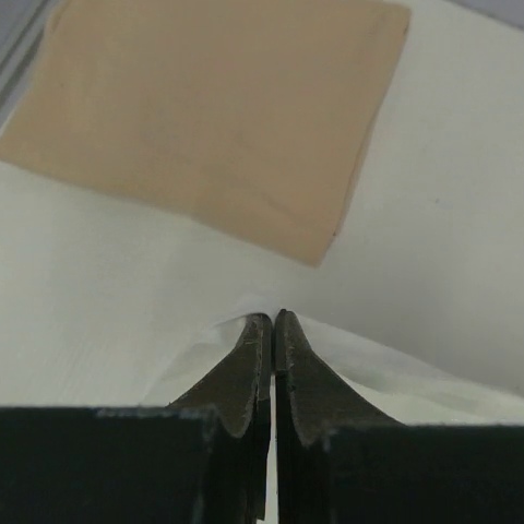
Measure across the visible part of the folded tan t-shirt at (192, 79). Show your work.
Actual size ≈ 26.7 cm
Edges: (46, 30), (368, 139)
Apparent size = √((368 − 46)² + (139 − 30)²) = 340 px
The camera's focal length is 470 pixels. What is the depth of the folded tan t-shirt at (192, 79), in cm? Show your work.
Distance = focal length × actual size / apparent size = 470 × 26.7 / 340 = 36.9 cm
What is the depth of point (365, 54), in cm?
37.6
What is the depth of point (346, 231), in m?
0.358
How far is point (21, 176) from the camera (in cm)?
36.3
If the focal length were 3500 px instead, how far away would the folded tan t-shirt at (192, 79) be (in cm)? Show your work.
Distance = focal length × actual size / apparent size = 3500 × 26.7 / 340 = 274.9 cm
